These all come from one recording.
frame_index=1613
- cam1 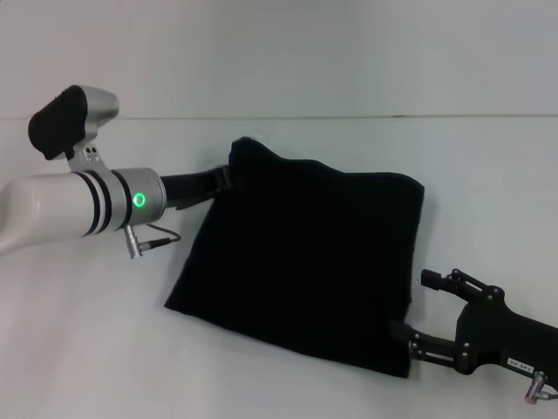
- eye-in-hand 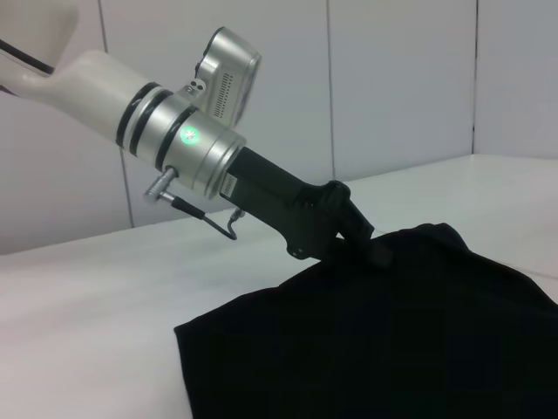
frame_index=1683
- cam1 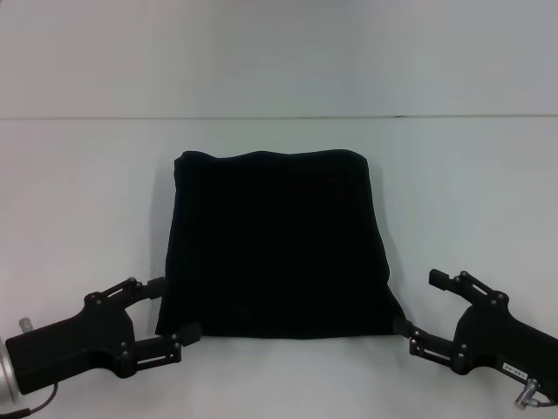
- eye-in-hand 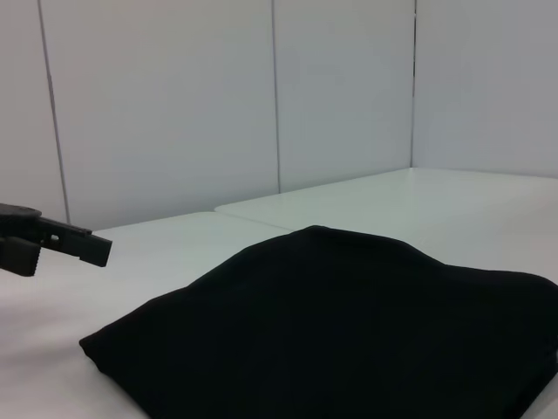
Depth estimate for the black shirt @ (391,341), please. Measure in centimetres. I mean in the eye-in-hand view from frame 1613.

That's 38.8 centimetres.

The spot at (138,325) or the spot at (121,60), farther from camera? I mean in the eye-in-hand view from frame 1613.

The spot at (121,60) is the farther one.

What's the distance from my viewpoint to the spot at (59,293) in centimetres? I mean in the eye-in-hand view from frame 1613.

The depth is 55.7 centimetres.

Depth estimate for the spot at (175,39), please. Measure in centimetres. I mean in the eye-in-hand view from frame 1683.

Estimated at 85.8 centimetres.

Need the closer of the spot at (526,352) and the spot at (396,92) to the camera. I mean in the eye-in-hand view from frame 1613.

The nearer one is the spot at (526,352).

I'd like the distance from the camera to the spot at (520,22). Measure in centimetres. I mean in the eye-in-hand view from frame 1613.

107.2 centimetres, roughly.

